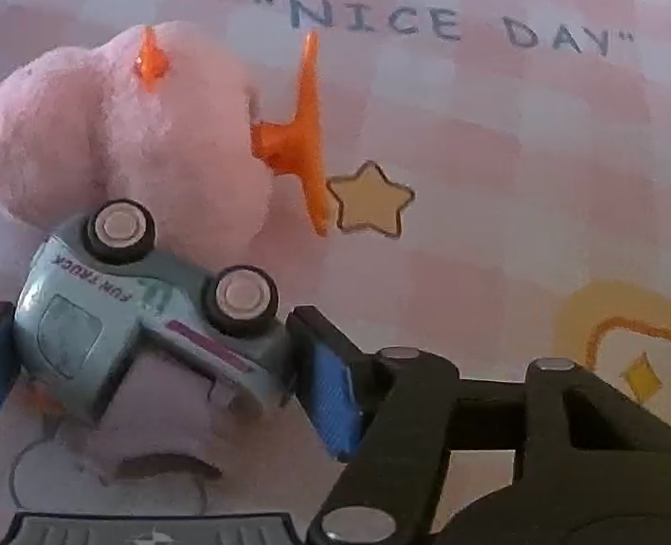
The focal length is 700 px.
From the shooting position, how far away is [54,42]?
8.43 inches

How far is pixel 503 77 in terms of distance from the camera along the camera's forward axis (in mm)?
239

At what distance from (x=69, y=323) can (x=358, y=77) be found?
0.143 metres

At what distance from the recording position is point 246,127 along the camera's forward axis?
0.529 feet

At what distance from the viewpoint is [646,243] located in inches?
8.43

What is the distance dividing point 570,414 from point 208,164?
9.8 centimetres

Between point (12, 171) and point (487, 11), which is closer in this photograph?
point (12, 171)

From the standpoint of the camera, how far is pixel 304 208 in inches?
7.82

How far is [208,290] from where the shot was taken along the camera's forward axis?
12.0 cm

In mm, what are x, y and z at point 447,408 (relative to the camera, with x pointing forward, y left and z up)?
(87, -14, -17)

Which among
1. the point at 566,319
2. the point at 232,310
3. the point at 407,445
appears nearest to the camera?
the point at 407,445

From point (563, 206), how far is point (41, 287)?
0.159 meters

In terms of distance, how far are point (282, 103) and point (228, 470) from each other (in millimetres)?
114

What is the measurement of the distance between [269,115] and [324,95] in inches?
0.80

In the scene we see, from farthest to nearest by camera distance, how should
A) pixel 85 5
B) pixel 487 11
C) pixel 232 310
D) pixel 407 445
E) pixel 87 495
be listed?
pixel 487 11 → pixel 85 5 → pixel 87 495 → pixel 232 310 → pixel 407 445

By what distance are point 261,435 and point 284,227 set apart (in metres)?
0.059

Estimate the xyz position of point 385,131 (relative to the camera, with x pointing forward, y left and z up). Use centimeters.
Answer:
(21.7, -1.6, 4.3)

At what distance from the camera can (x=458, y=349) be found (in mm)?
186

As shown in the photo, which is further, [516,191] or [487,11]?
[487,11]

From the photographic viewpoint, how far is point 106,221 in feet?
0.399

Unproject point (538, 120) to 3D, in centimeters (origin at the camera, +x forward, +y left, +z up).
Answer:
(23.1, -7.1, 4.8)

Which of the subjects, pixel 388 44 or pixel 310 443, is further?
pixel 388 44

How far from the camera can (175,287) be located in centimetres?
12.1
